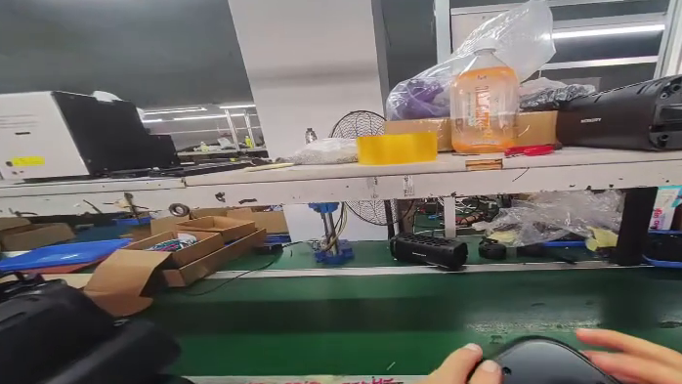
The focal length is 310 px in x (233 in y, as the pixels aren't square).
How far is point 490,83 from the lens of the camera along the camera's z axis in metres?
0.406

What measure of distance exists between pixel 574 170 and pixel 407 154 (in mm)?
204

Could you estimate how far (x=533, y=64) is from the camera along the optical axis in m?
0.557

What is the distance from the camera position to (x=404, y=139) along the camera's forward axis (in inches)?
15.65

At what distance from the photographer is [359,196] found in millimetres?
398

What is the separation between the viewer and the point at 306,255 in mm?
1153

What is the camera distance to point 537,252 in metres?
0.871

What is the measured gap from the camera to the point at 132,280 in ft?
3.189

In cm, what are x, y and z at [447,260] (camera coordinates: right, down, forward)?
(29.9, 25.4, 80.4)

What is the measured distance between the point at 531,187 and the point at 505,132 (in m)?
0.129

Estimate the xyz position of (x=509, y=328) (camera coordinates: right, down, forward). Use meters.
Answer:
(0.340, 0.368, 0.541)

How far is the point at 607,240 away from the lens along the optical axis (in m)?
0.791

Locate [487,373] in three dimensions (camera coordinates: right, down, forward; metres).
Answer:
(0.080, 0.133, 0.146)

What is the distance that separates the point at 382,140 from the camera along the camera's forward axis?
1.329ft
